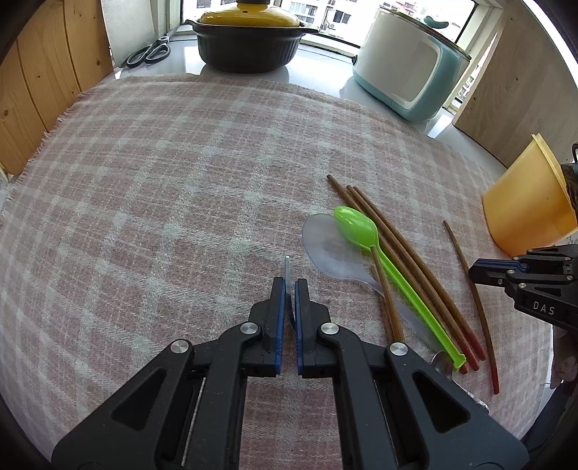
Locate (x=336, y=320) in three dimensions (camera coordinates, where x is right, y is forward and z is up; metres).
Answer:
(0.030, 0.132, -0.059)

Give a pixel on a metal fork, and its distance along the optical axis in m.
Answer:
[287,266], 0.139 m

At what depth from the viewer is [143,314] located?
0.108m

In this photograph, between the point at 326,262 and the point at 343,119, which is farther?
the point at 343,119

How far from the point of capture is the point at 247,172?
17.0 centimetres

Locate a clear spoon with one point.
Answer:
(322, 242)

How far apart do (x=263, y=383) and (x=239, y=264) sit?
0.250ft

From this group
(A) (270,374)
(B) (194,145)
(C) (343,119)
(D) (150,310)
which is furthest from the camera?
(C) (343,119)

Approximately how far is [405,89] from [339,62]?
181 millimetres

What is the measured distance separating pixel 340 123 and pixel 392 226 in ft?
0.428

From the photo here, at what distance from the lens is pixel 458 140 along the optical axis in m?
0.310

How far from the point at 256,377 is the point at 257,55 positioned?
33.2 cm

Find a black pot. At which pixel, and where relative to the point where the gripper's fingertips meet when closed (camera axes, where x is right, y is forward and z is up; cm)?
(249, 40), offset (-4.8, 6.4, 26.2)

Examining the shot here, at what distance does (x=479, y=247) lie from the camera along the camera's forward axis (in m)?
0.191

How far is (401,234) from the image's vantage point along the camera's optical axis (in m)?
0.167

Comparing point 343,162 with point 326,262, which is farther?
point 343,162

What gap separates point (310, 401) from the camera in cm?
10.5

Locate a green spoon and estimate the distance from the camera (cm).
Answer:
[356,226], 15.6 cm

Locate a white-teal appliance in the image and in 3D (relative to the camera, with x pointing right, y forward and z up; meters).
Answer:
(408, 62), at (0.158, 0.202, 0.221)

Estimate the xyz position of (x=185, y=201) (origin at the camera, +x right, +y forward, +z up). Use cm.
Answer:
(-7.6, 14.8, 1.9)

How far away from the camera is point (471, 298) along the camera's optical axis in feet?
0.520

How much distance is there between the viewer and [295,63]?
0.973 ft

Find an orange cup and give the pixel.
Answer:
(524, 210)
